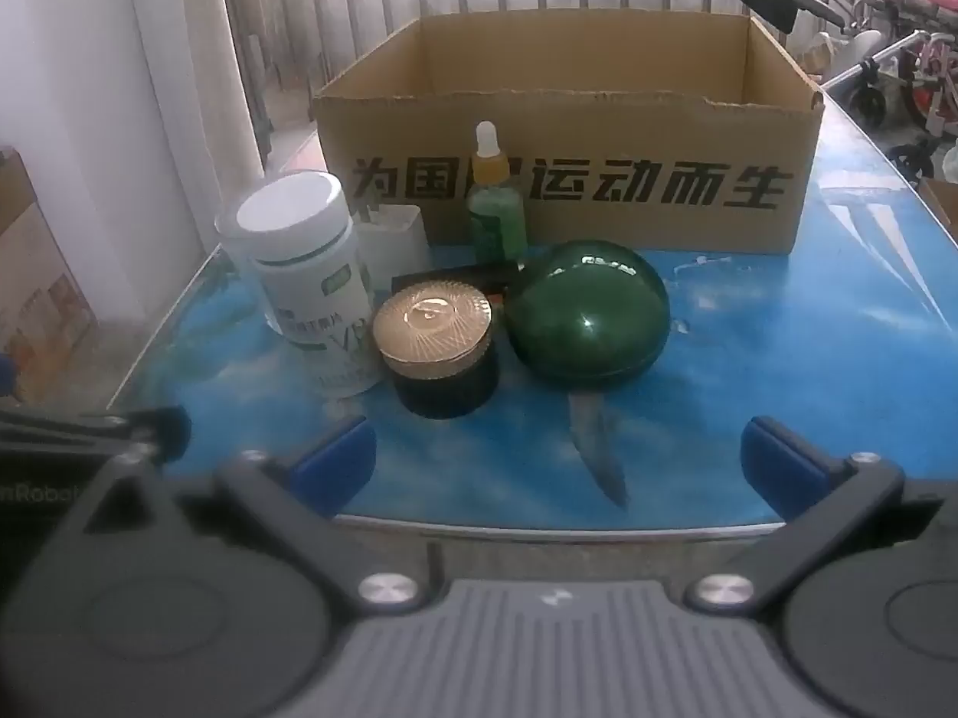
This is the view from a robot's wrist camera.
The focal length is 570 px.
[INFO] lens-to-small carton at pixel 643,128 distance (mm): 313
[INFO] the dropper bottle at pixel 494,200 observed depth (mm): 328
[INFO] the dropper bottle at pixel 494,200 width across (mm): 29
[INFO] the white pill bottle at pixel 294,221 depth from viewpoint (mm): 225
